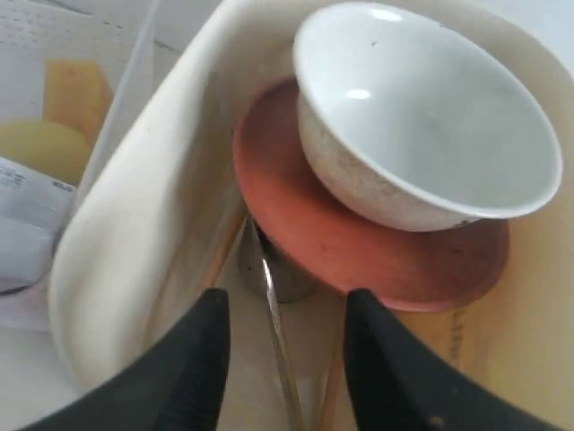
Question: Which of the spot at [91, 251] and the spot at [508, 265] is at the greater distance from the camera?
Answer: the spot at [508, 265]

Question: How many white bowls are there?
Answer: One white bowl.

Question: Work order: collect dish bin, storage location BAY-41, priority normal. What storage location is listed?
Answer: The storage location listed is BAY-41.

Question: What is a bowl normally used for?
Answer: A bowl is normally used for holding food such as soup, rice or cereal.

Question: Does the gap between the lens and the spot at [532, 216] exceed 13 centimetres?
Answer: yes

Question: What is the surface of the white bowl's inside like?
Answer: It is smooth and glossy, with bright spots of reflected light.

Question: Which one is farther, camera-wise: the spot seen at [273, 333] or the terracotta plate seen at [359, 242]?
Answer: the spot seen at [273, 333]

